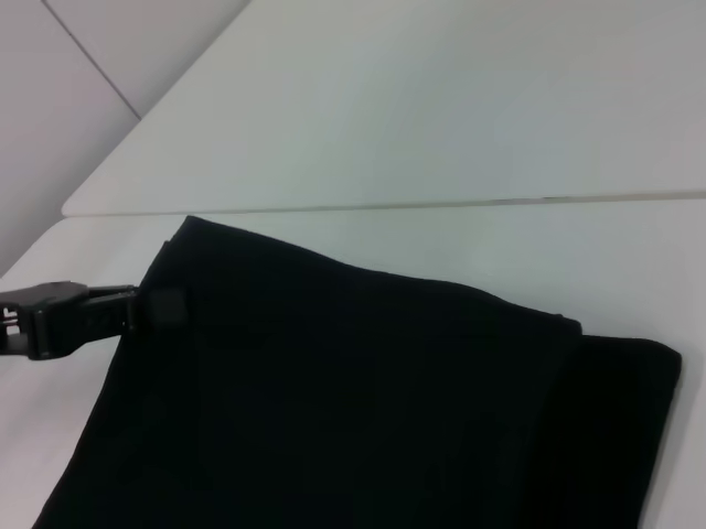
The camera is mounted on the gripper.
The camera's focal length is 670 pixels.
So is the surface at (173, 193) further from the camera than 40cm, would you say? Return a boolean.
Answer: True
